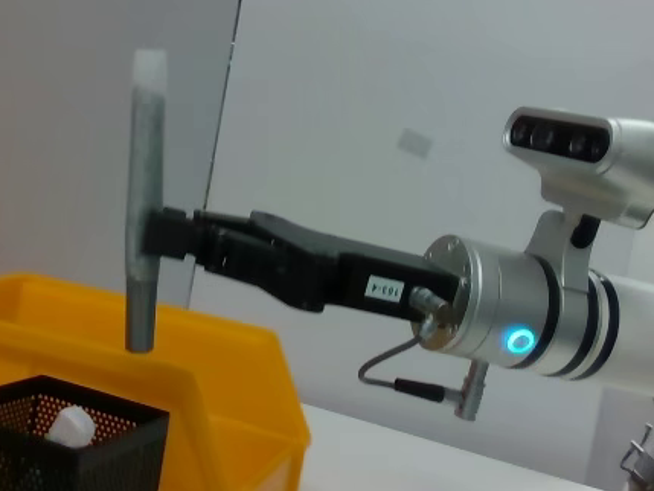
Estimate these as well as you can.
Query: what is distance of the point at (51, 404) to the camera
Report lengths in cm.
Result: around 43.4 centimetres
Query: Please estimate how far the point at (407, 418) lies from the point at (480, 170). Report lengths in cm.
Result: around 24.5 centimetres
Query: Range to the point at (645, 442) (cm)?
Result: around 207.3 centimetres
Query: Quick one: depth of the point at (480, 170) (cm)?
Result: around 86.7 centimetres
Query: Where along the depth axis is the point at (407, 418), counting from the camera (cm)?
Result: around 89.7 centimetres
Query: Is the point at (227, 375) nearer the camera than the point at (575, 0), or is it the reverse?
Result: the point at (227, 375)
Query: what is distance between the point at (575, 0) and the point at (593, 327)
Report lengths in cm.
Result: around 46.2 centimetres
